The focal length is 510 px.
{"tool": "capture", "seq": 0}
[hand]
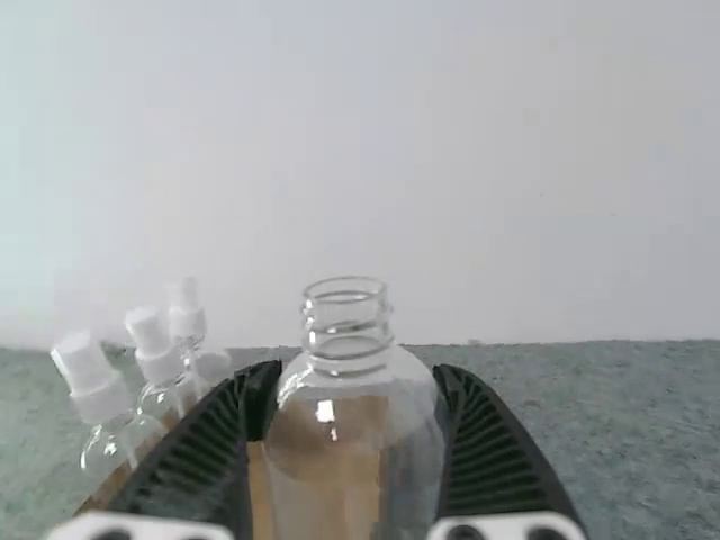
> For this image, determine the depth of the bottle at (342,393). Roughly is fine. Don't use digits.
Eleven centimetres.
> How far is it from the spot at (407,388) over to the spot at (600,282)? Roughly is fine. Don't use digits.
Thirty-eight centimetres.
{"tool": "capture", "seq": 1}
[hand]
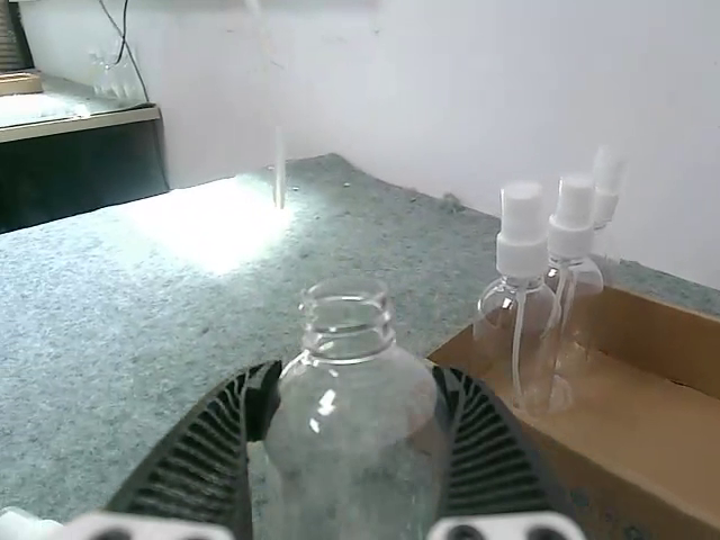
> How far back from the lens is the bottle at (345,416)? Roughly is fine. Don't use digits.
Ten centimetres.
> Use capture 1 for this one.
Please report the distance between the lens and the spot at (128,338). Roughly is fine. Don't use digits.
Thirty-seven centimetres.
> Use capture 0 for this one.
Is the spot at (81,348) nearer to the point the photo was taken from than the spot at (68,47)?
Yes.
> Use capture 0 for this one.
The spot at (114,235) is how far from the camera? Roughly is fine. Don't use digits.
Fifty-three centimetres.
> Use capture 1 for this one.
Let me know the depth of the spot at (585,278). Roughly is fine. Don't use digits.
Twenty-seven centimetres.
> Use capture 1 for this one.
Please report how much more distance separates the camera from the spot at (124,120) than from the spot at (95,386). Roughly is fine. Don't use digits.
Eighty-one centimetres.
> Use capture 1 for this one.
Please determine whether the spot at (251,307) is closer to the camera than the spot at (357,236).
Yes.
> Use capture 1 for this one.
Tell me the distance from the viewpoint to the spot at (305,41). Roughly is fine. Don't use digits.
Seventy-one centimetres.
